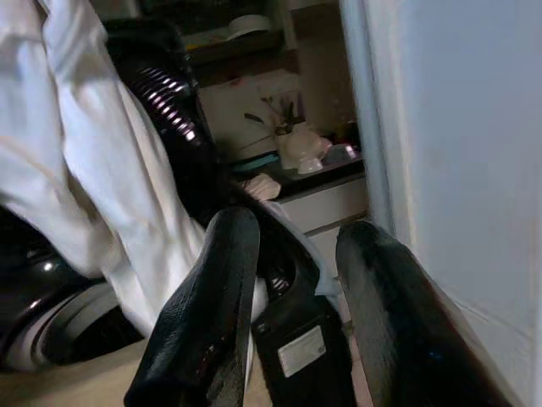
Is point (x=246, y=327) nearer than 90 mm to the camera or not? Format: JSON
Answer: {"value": true}
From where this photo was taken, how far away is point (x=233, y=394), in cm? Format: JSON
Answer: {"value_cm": 6.3}
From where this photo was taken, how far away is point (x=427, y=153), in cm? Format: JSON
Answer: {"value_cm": 32.0}
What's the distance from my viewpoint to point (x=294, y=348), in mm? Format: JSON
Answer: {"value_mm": 438}
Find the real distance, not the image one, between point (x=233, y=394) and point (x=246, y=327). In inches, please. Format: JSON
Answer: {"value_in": 0.5}
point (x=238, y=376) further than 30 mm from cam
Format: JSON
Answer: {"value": true}
